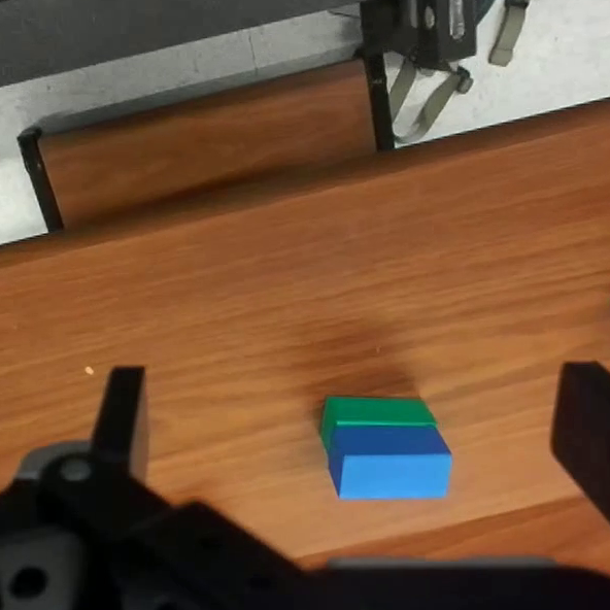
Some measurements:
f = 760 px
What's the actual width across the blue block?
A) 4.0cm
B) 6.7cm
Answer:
A
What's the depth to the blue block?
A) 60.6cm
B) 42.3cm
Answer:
B
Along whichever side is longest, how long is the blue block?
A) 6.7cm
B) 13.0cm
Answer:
A
